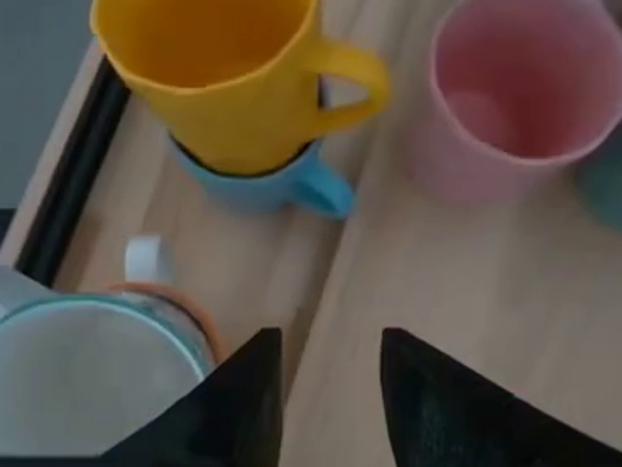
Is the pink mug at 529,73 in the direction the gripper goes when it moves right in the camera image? yes
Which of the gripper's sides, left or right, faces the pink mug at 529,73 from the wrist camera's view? right
